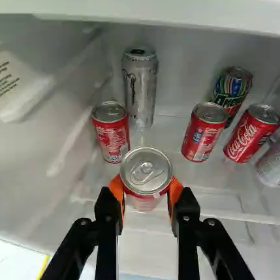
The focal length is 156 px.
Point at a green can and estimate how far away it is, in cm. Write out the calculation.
Pixel: (233, 87)
Edge pixels: (214, 85), (242, 101)
Span in the image = sqrt((242 - 214)**2 + (101 - 85)**2) = 32 px
True span ~ 6.6 cm
Depth = focal length * true span / span in the image = 156 * 6.6 / 32 = 32.2 cm
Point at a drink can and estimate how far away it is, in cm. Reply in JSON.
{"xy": [145, 171], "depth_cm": 14.5}
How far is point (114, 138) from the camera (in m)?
0.25
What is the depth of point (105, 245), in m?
0.11
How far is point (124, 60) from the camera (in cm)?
26.0
